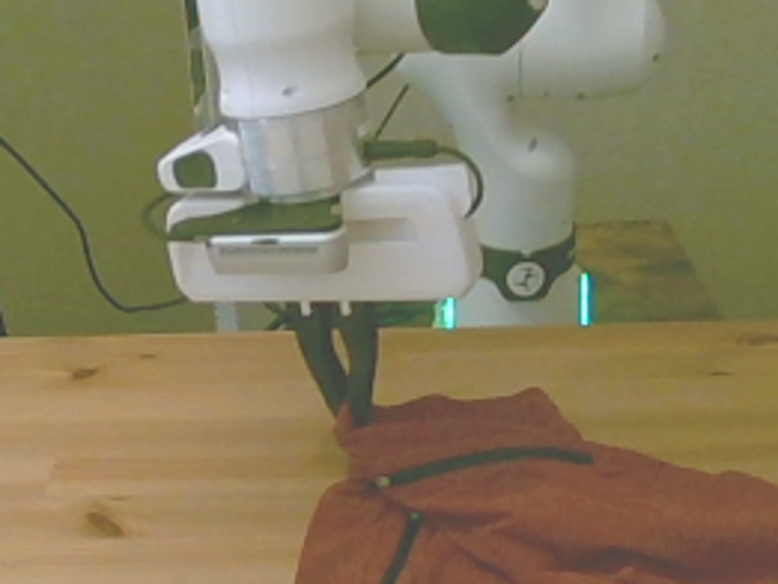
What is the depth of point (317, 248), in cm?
71.4
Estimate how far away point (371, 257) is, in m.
0.704
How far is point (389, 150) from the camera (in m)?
0.678
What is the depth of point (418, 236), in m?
0.686
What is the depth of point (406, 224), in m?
0.687
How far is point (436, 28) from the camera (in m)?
0.673
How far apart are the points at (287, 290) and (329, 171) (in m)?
0.097
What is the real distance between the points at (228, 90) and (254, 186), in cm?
5.5
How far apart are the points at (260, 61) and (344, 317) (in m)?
0.173
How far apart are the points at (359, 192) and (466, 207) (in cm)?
6.4
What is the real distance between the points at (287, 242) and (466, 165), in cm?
12.2
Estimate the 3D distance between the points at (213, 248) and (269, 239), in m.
0.041
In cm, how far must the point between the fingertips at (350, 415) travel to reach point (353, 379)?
3.8
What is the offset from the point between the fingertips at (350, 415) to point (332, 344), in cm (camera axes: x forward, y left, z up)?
-2.9, 1.2, 4.7
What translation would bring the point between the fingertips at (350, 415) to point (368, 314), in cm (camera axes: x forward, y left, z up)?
-4.1, -1.1, 6.5
